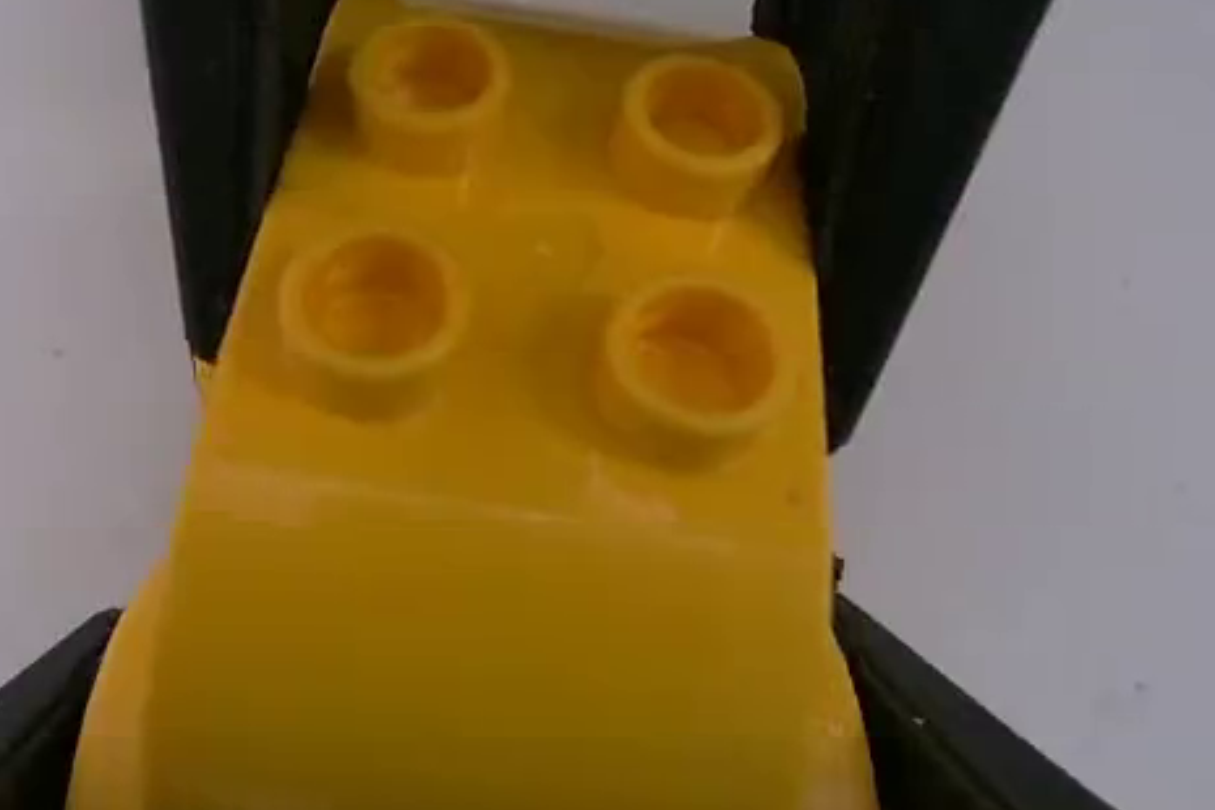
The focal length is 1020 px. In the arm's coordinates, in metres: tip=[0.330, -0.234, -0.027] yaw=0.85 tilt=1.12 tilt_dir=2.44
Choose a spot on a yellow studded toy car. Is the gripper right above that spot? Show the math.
Yellow studded toy car: pixel (495, 644)
Spot straight below the gripper: (469, 657)
Gap right in the image ~ 0.003 m
Gap up in the image ~ -0.014 m
Image right, in the arm's axes = (cos(yaw), sin(yaw)) = (cos(0.85), sin(0.85)) = (0.660, 0.751)
Image up, in the arm's axes = (-sin(yaw), cos(yaw)) = (-0.751, 0.660)
Move = gap right * image right + gap up * image up = 0.003 * (0.660, 0.751) + (-0.014) * (-0.751, 0.660) = (0.012, -0.007) m
Goal = tip + move = (0.330, -0.234) + (0.012, -0.007) = (0.342, -0.241) m
Distance to move = sqrt(0.012**2 + (-0.007)**2) = 0.014 m
Lined up (within 0.02 m)? 0.014 < 0.02, so yes
